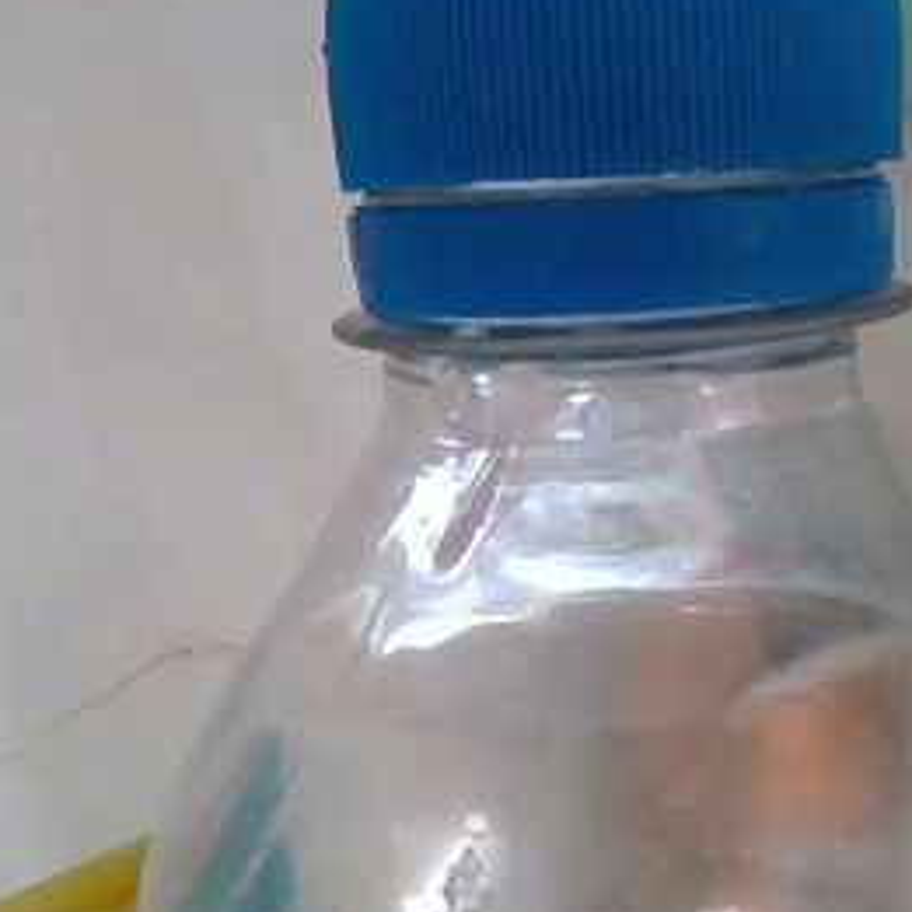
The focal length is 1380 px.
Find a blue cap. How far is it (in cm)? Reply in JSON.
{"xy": [613, 71], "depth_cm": 7.2}
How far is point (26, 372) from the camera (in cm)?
26.6
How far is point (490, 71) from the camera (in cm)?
7.3
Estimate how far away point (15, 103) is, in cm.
27.4
